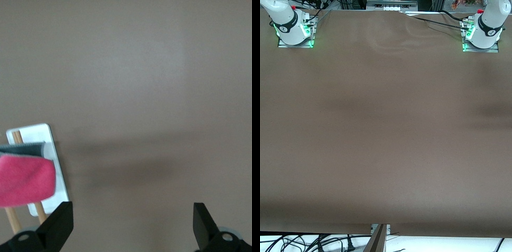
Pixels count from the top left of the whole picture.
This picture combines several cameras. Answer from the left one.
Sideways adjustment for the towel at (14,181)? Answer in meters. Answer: left: 0.250
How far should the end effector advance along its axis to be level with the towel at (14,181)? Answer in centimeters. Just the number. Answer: 22.6
